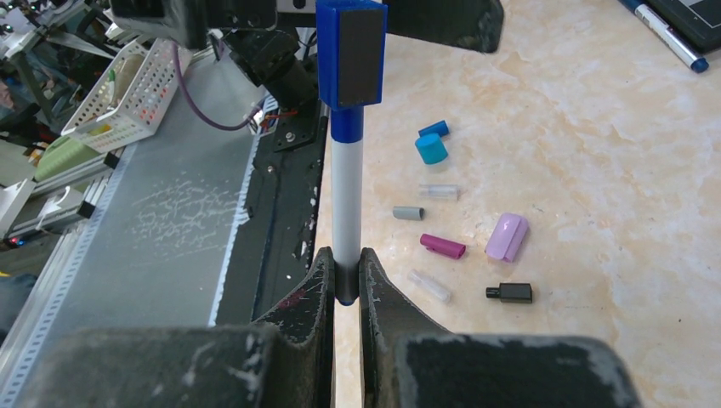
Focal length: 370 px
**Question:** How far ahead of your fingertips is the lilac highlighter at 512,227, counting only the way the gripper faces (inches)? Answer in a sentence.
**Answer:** Moving straight along its axis, the tool tip reaches the level of the lilac highlighter at 512,227 after 4.0 in.

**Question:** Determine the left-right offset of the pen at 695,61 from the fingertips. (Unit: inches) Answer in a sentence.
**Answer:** The left/right displacement of the pen at 695,61 relative to the tool tip is 11.3 in to the right.

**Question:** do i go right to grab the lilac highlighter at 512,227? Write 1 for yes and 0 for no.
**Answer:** 1

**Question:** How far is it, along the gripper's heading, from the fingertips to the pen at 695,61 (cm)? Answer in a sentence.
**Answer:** The forward offset of the pen at 695,61 from the gripper's fingertips along the approach axis is 21.2 cm.

